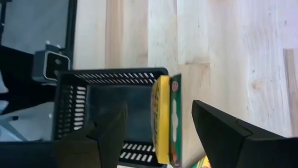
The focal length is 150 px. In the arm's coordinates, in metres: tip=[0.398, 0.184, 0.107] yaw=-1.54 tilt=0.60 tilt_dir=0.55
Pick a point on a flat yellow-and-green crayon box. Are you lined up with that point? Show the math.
Flat yellow-and-green crayon box: at (166, 118)
Spot straight below the gripper: (167, 110)
Gap right in the image ~ -0.002 m
Gap up in the image ~ -0.007 m
Image right, in the arm's axes = (cos(yaw), sin(yaw)) = (cos(-1.54), sin(-1.54)) = (0.031, -1.000)
Image up, in the arm's axes = (-sin(yaw), cos(yaw)) = (1.000, 0.031)
Move = gap right * image right + gap up * image up = -0.002 * (0.031, -1.000) + (-0.007) * (1.000, 0.031) = (-0.007, 0.002) m
Goal = tip + move = (0.398, 0.184) + (-0.007, 0.002) = (0.391, 0.186) m
Length of the move = sqrt((-0.007)**2 + 0.002**2) = 0.007 m
Lined up (within 0.02 m)? 0.007 < 0.02, so yes
